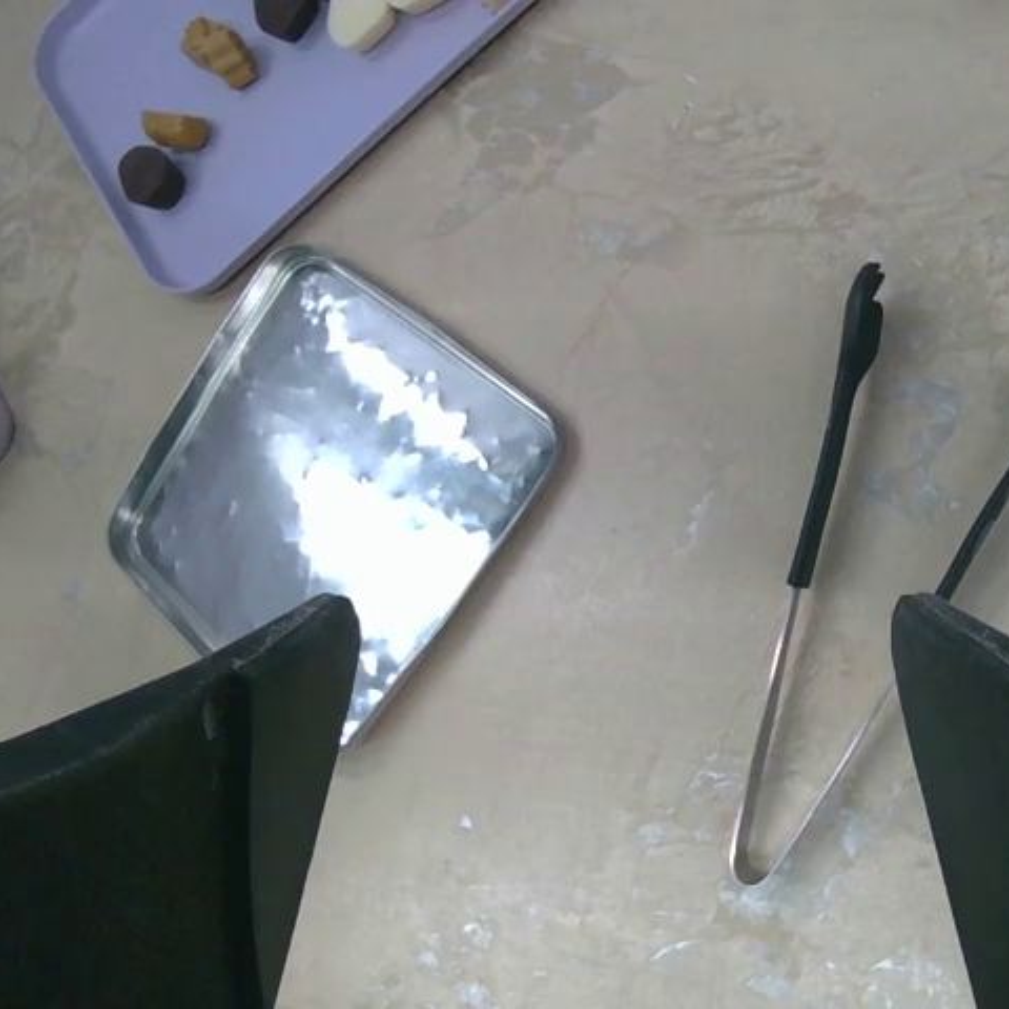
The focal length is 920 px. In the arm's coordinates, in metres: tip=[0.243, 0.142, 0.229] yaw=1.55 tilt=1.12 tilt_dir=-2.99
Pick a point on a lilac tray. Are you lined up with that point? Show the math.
Lilac tray: pixel (335, 95)
Where the gripper would land if it went straight down: (811, 662)
Gap right in the picture ≈ -0.228 m
Gap up in the picture ≈ 0.287 m
Picture right, in the arm's axes = (cos(yaw), sin(yaw)) = (cos(1.55), sin(1.55)) = (0.021, 1.000)
Picture up, in the arm's axes = (-sin(yaw), cos(yaw)) = (-1.000, 0.021)
Move = gap right * picture right + gap up * picture up = -0.228 * (0.021, 1.000) + 0.287 * (-1.000, 0.021) = (-0.292, -0.222) m
Goal = tip + move = (0.243, 0.142) + (-0.292, -0.222) = (-0.049, -0.080) m
Length of the move = sqrt((-0.292)^2 + (-0.222)^2) = 0.367 m
Lined up (within 0.02 m)? 0.367 >= 0.02, so no
